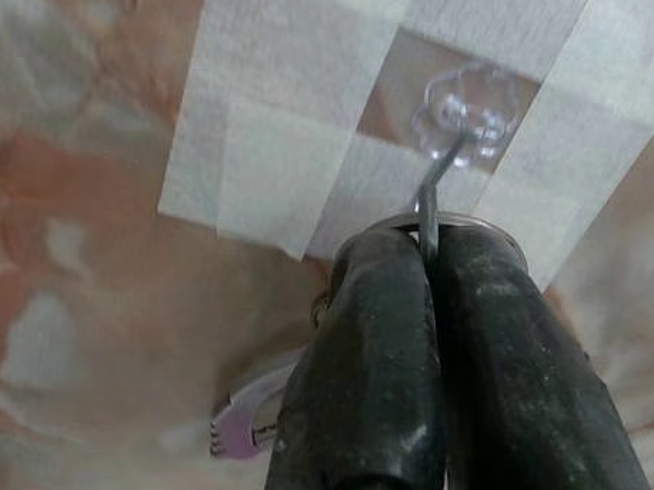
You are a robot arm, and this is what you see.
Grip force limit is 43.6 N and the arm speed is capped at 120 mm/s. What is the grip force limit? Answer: 43.6 N
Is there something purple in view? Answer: Yes, at the lower left.
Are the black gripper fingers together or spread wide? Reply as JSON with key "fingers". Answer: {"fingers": "together"}
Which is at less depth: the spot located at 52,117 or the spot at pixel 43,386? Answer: The spot located at 52,117
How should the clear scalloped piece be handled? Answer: Grip its metal hook gently and avoid bending it or scratching the clear plastic.
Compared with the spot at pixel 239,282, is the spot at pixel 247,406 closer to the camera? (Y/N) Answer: N
